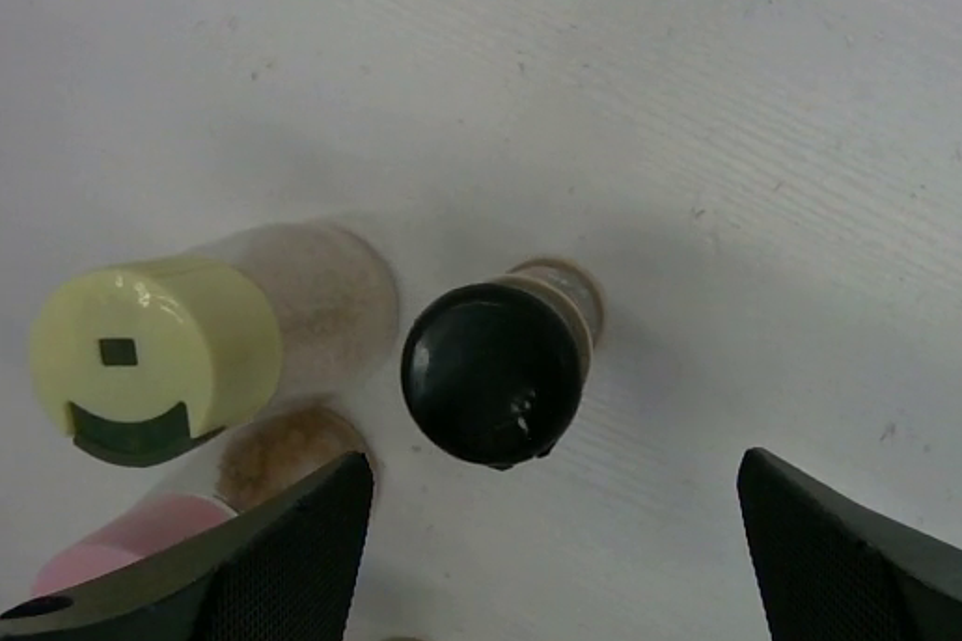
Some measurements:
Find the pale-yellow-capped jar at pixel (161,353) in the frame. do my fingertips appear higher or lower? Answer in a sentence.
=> The fingertips are lower in the frame.
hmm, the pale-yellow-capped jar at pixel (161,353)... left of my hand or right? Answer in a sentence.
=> For alignment with the pale-yellow-capped jar at pixel (161,353), the direction of travel is left.
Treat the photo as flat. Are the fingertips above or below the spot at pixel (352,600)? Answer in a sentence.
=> In the photo, the fingertips are above the spot at pixel (352,600).
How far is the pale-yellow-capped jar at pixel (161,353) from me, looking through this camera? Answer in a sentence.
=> From the lens, the pale-yellow-capped jar at pixel (161,353) is about 6.3 inches away.
